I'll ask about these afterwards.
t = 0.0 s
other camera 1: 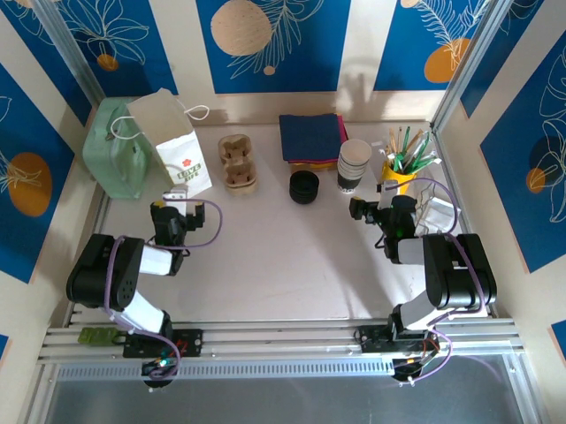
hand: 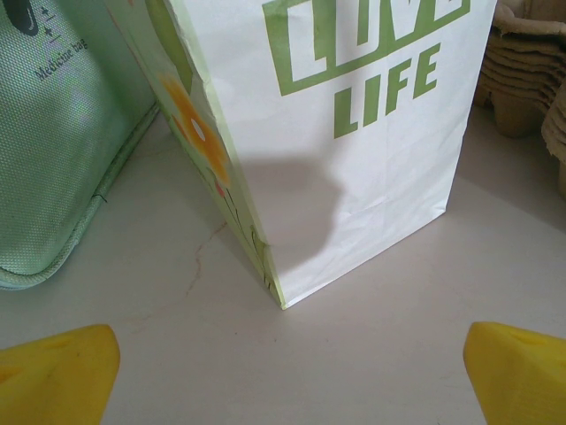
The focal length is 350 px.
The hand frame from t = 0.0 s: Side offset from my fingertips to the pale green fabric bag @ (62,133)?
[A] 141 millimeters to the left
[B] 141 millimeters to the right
[A] 141 millimeters to the left

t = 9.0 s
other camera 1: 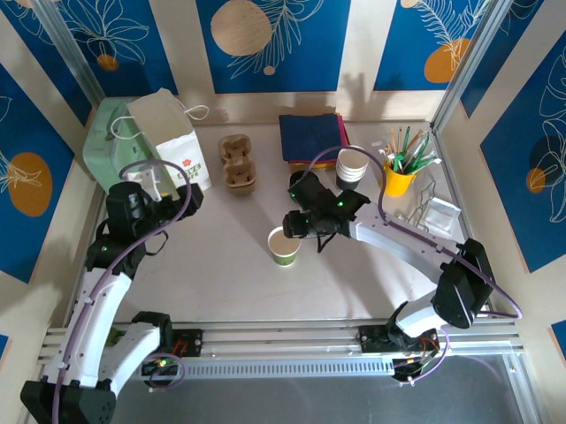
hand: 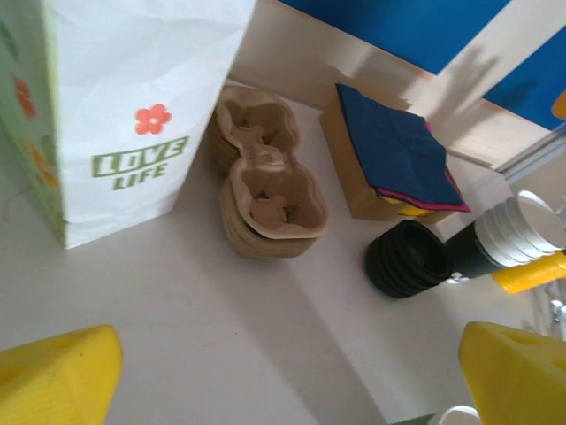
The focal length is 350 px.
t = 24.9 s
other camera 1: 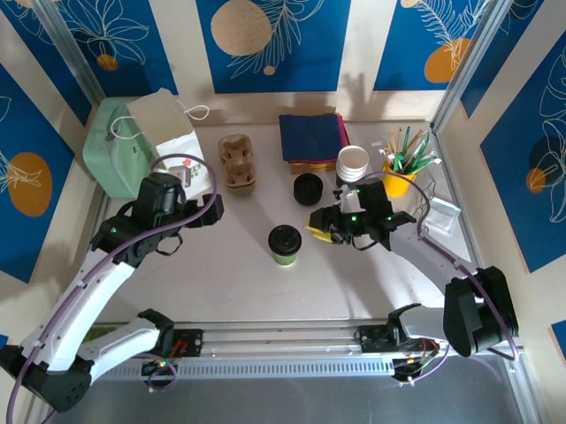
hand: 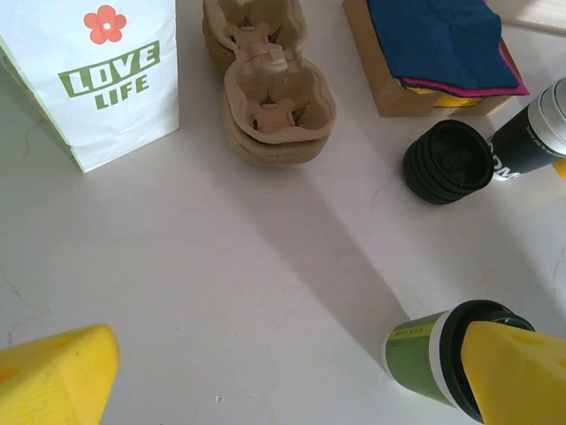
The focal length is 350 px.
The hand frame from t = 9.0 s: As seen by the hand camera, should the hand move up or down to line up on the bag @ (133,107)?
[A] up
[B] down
[A] up

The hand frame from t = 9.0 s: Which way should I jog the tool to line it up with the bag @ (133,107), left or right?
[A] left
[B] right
[A] left

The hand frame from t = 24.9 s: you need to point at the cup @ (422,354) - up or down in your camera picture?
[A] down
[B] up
[A] down

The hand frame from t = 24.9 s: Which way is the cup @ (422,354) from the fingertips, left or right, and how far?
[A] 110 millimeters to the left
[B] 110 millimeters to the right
[B] 110 millimeters to the right

